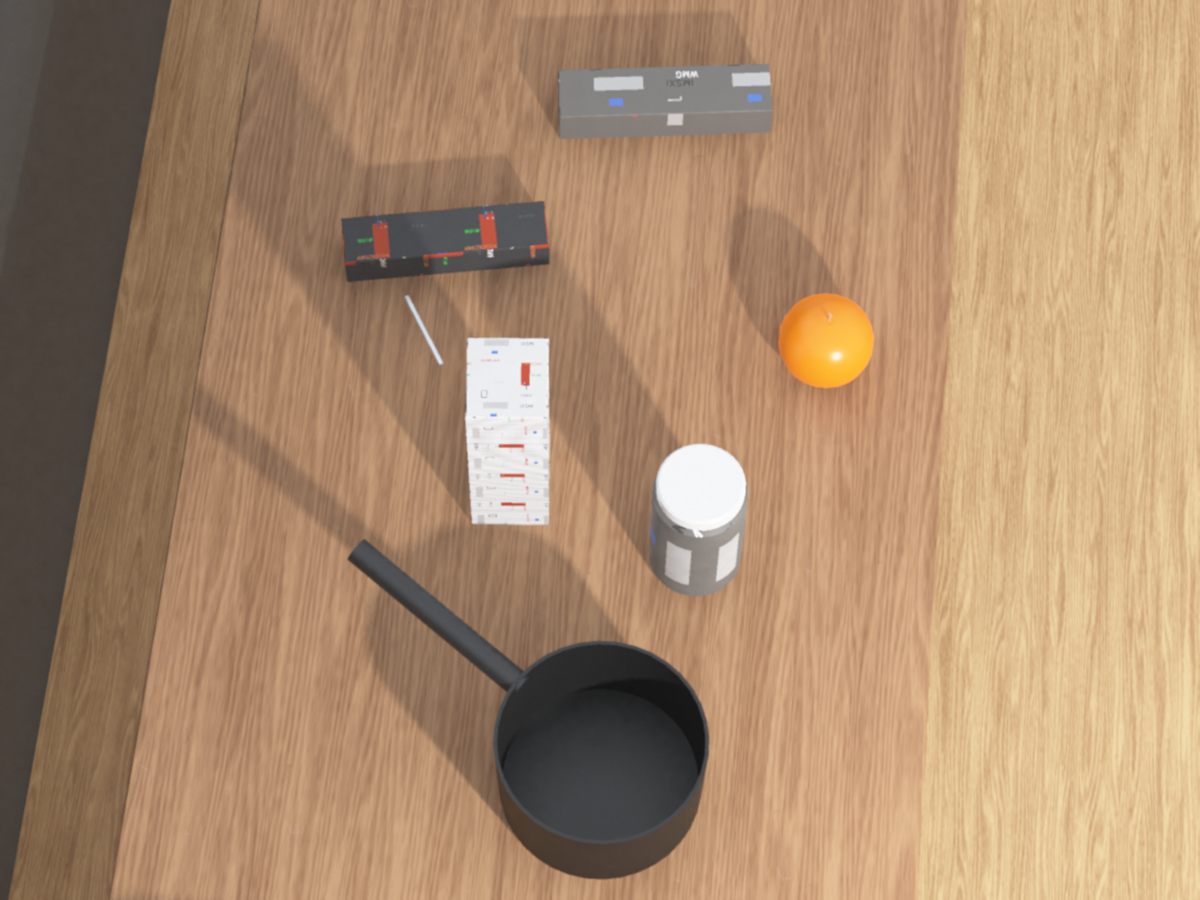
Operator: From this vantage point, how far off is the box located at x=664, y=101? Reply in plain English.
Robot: I'd say 2.91m.
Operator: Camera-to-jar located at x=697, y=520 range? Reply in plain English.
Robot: Roughly 2.62m from the viewpoint.
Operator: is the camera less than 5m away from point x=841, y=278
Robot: yes
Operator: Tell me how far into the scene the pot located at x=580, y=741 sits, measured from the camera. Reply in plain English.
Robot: The pot located at x=580, y=741 sits about 2.69m away.
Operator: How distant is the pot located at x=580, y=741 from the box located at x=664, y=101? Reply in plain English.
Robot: My estimate is 0.59m.
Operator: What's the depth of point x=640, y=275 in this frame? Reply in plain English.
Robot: The depth is 2.88m.
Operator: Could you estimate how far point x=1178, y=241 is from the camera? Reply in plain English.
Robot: Maybe 3.69m.
